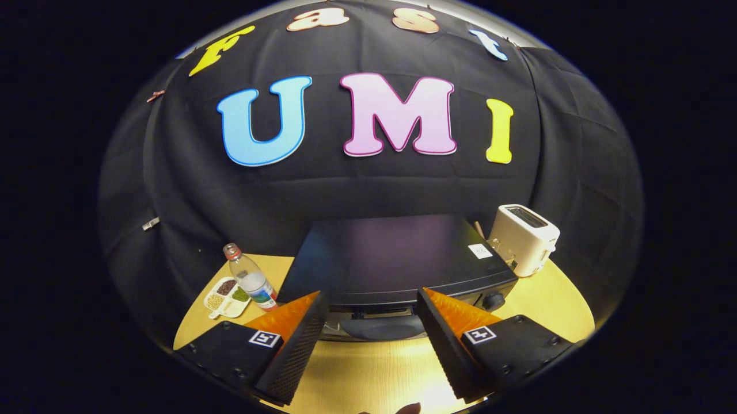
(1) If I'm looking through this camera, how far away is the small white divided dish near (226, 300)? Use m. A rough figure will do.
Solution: 0.33 metres
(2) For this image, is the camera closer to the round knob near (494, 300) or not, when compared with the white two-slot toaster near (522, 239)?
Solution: Yes
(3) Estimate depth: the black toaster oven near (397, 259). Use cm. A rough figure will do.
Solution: 27 centimetres
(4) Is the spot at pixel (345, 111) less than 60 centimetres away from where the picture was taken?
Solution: Yes
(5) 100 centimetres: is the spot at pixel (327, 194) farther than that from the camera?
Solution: No
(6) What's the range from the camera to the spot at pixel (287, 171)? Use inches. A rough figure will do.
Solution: 20 inches
